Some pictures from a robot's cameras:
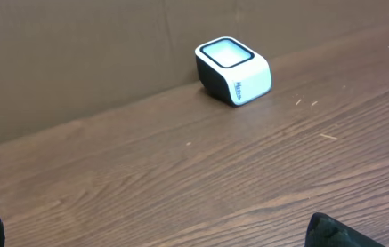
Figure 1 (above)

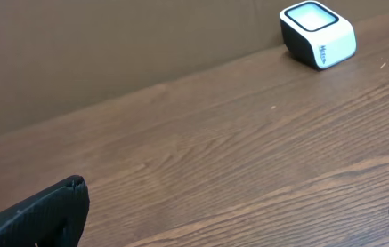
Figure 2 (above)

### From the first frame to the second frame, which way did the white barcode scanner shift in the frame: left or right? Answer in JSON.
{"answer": "right"}

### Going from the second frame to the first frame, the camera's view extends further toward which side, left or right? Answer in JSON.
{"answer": "right"}

